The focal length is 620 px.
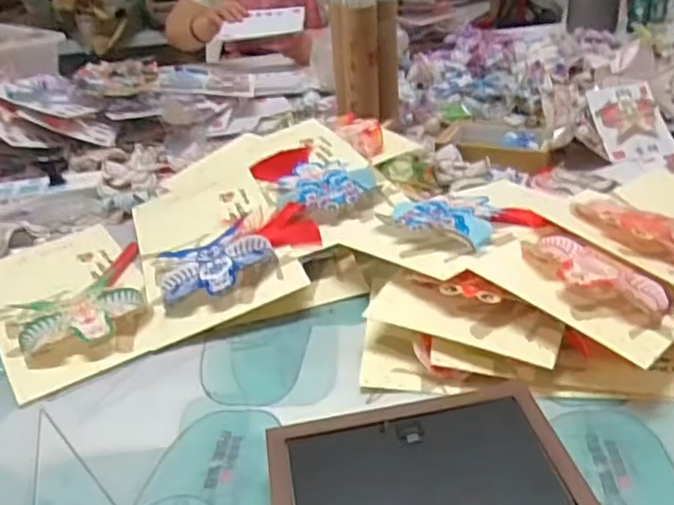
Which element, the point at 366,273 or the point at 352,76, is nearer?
the point at 366,273

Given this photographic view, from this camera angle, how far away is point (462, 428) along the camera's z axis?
1.457ft

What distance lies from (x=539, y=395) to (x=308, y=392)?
0.20m

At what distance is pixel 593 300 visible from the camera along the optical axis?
55.4 cm

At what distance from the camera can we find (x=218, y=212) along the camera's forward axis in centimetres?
82.8

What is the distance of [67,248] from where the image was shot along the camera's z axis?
2.748 ft

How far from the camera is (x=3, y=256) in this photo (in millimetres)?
833

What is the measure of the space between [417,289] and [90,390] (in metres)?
0.33

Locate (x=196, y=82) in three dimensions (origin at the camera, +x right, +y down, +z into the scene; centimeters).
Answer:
(-29.3, -35.4, 129.9)

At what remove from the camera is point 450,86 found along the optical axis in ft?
4.23

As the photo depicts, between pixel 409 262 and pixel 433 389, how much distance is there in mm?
129

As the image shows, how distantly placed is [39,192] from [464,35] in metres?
1.10

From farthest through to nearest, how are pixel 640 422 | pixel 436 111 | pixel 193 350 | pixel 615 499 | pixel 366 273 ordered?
1. pixel 436 111
2. pixel 366 273
3. pixel 193 350
4. pixel 640 422
5. pixel 615 499

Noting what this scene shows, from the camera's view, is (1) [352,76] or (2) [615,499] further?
(1) [352,76]

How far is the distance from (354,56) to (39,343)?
2.190ft

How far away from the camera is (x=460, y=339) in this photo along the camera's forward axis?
1.834 feet

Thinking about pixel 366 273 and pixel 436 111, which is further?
pixel 436 111

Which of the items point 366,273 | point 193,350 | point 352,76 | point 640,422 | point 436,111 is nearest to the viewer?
point 640,422

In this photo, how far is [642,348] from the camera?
0.50 m

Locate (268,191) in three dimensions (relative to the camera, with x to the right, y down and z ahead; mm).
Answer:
(-92, -82, 835)

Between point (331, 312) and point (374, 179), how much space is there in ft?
0.79

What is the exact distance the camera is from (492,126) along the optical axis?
105.7 cm

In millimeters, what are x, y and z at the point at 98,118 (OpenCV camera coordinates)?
(-434, -245, 1134)
